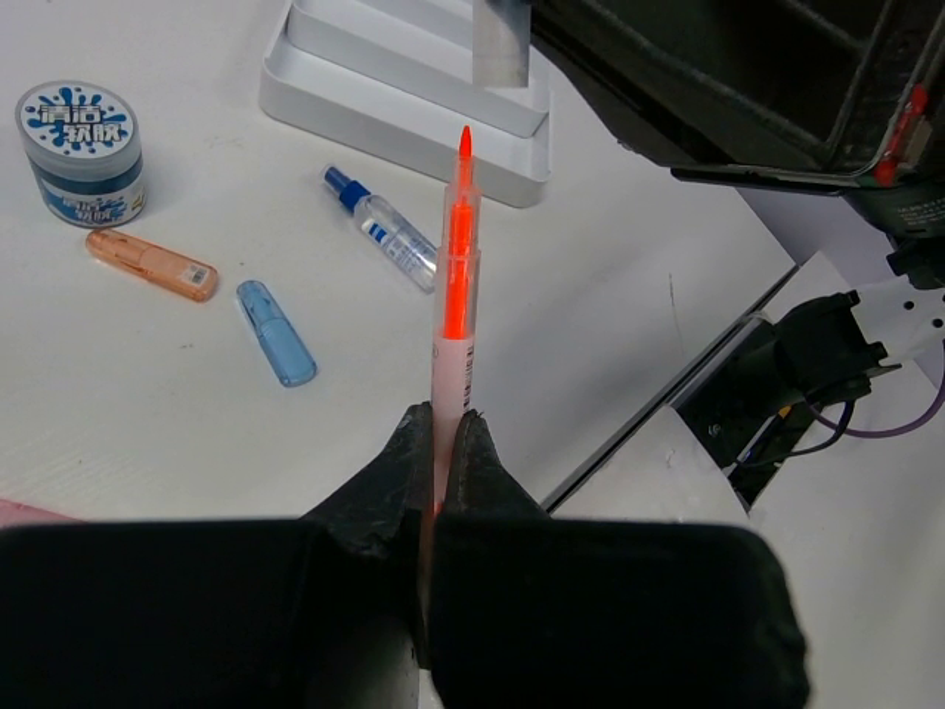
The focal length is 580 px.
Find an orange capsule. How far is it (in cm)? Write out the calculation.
Pixel: (152, 265)
Endpoints: (145, 280), (158, 245)
Size in the image = sqrt((158 - 145)^2 + (280 - 245)^2) = 37 px
True size ≈ 2.6 cm
Distance from the camera = focal length * true size / size in the image = 580 * 2.6 / 37 = 40.8 cm
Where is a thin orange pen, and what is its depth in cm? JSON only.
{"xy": [456, 281], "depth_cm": 12.3}
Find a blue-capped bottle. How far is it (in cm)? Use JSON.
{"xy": [383, 226], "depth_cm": 46.9}
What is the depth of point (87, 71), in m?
0.44
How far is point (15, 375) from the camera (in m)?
0.34
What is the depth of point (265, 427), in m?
0.39
